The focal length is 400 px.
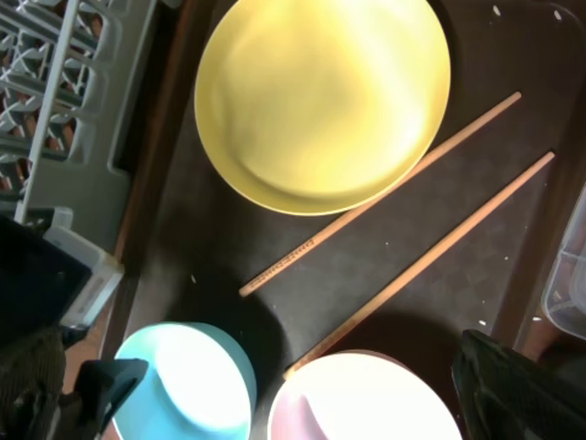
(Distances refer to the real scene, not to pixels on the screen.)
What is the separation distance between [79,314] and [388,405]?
0.690 ft

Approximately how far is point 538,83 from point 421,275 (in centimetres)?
14.5

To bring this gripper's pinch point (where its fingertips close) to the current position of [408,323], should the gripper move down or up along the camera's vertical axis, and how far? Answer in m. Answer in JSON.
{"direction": "down", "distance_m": 0.038}

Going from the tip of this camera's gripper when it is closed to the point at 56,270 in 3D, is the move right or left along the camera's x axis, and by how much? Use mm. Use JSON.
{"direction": "left", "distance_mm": 101}

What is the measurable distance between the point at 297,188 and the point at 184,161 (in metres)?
0.10

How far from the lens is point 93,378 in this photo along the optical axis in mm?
198

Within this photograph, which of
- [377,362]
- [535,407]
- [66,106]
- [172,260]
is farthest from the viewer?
[172,260]

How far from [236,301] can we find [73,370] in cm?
18.8

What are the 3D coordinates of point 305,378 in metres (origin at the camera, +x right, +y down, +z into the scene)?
(0.008, 0.106, 0.269)

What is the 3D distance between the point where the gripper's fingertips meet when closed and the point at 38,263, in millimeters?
136

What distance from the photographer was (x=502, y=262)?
0.28 meters

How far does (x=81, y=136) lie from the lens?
28.7 centimetres

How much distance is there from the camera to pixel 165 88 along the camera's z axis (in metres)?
0.34

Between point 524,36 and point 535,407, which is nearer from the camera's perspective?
point 535,407

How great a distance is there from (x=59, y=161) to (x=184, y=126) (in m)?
0.10

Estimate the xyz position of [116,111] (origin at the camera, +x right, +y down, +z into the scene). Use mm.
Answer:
(-143, -88, 308)

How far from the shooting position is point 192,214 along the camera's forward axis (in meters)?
0.33

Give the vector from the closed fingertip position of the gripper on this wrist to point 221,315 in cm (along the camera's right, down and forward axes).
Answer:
(-5.0, 4.5, 22.8)

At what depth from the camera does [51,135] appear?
277mm

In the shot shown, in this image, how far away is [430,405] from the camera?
24.3 centimetres

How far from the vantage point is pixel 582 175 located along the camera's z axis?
0.26 meters

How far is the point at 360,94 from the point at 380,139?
0.121 ft

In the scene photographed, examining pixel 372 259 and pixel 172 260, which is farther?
pixel 172 260

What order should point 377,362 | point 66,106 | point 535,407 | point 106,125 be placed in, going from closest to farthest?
point 535,407 < point 377,362 < point 66,106 < point 106,125

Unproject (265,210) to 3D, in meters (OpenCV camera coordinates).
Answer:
(-0.022, -0.007, 0.314)

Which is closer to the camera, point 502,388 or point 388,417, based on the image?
point 502,388

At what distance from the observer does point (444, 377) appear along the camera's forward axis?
0.28 metres
